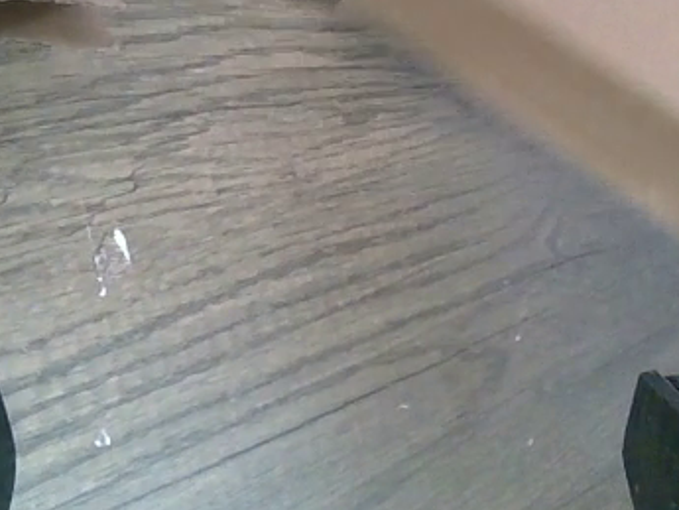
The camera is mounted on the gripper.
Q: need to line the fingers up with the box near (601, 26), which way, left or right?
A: Should be right.
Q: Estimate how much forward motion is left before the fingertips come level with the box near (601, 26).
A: I'd say 0.195 meters.
